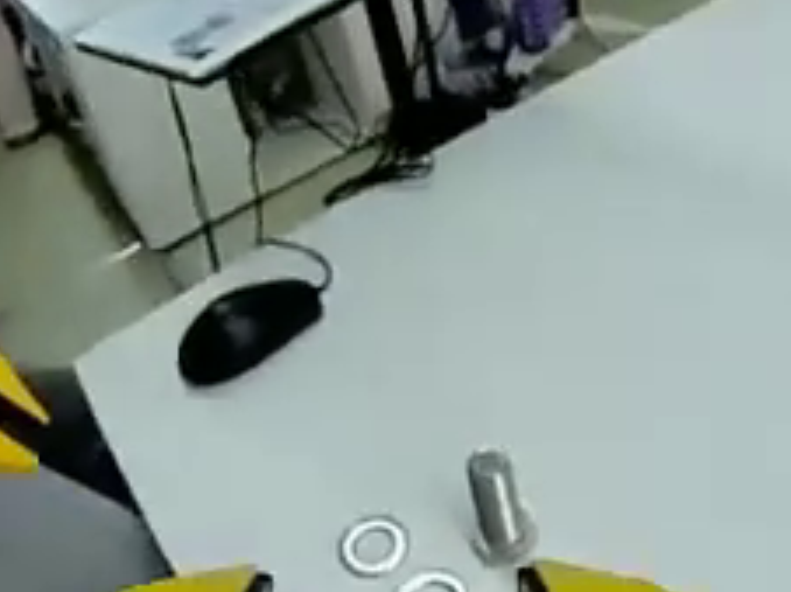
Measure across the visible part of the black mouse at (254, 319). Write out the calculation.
True size ~ 10.7 cm
Edges: (180, 364), (312, 285)
Size in the image = sqrt((312 - 180)**2 + (364 - 285)**2) = 154 px
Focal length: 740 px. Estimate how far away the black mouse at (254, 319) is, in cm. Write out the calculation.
Distance = focal length * true size / size in the image = 740 * 10.7 / 154 = 51.4 cm
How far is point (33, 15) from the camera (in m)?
2.197
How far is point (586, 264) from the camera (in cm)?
48.8
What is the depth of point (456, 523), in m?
0.354
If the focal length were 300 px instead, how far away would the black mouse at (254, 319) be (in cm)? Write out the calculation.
Distance = focal length * true size / size in the image = 300 * 10.7 / 154 = 20.8 cm
